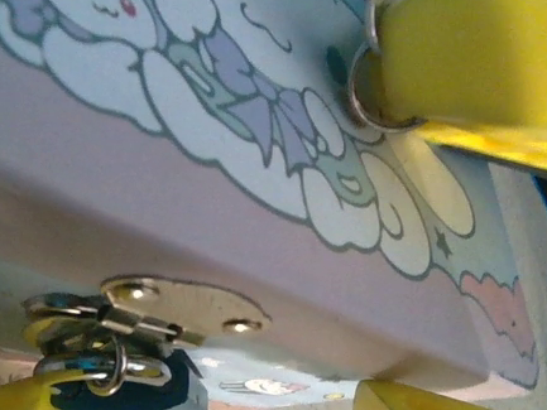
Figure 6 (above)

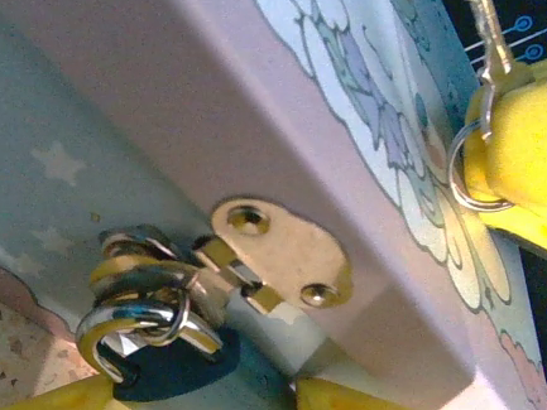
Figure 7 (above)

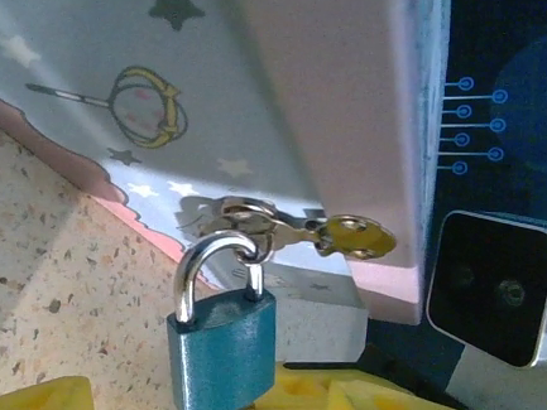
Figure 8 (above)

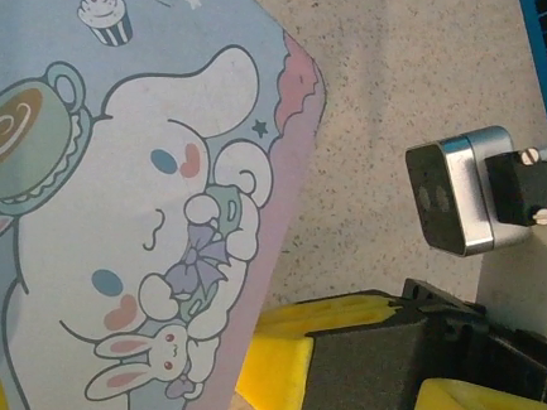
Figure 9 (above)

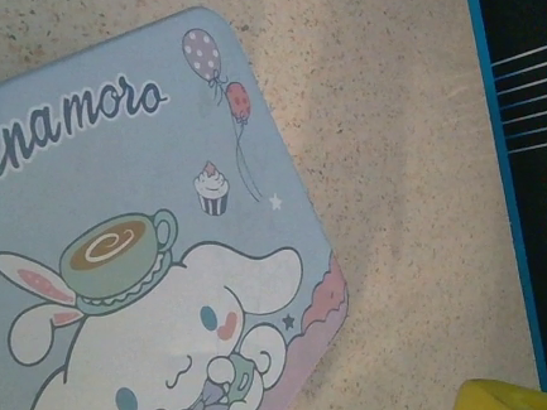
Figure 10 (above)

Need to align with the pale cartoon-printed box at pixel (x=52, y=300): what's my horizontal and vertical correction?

37 mm left / 3 mm up

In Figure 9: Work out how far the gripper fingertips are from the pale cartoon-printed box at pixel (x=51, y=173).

60 mm

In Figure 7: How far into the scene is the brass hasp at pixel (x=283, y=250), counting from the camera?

59 mm

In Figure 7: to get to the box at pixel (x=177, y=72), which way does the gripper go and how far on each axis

3 mm left / 64 mm up / 20 mm back

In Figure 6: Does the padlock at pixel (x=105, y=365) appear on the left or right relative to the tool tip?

Left

